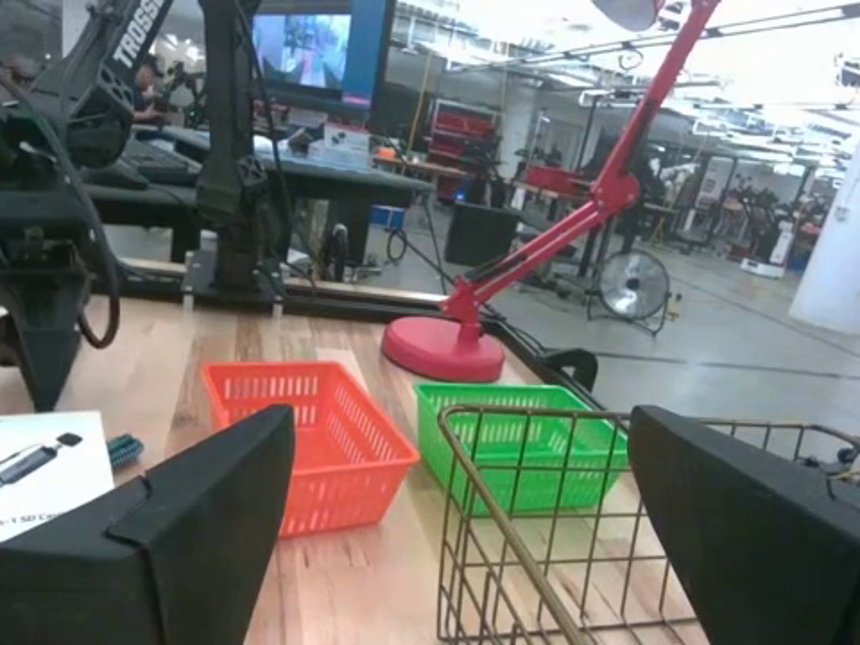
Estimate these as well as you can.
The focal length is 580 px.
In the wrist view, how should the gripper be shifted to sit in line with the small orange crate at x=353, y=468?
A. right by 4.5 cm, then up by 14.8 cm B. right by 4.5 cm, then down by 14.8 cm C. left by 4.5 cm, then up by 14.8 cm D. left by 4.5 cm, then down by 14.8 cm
D
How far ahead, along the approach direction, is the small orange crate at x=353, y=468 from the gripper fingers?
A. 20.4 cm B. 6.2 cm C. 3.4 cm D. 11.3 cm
A
